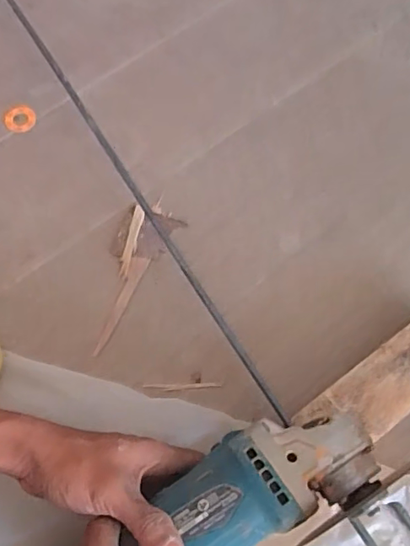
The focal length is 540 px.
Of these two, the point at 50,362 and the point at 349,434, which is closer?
the point at 349,434

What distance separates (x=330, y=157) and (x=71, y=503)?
0.421 m

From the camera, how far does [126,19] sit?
653mm

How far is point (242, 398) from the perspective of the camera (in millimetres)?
453

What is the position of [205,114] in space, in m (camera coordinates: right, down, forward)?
(0.001, -0.165, 0.598)

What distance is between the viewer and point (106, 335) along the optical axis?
479 millimetres

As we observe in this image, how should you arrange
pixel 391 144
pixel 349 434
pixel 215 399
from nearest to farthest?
pixel 349 434 < pixel 215 399 < pixel 391 144

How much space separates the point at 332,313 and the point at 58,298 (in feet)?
0.827

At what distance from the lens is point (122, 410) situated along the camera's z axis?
43.4 cm

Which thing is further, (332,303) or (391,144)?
(391,144)

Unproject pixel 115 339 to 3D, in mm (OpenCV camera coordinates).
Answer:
(-80, 60, 479)

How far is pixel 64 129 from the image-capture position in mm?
581

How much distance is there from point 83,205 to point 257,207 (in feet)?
0.559

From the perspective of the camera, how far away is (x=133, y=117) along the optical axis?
0.593m

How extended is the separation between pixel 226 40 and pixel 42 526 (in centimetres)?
54.3

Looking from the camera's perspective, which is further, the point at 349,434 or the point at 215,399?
the point at 215,399

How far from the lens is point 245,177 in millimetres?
565

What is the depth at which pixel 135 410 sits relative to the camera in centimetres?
43.4

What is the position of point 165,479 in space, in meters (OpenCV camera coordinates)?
(-0.026, 0.134, 0.338)

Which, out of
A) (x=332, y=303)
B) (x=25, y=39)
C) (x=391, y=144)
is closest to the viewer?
(x=332, y=303)

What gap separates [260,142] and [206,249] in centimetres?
14.2

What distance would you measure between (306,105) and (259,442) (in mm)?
409

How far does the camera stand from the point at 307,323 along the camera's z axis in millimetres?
494
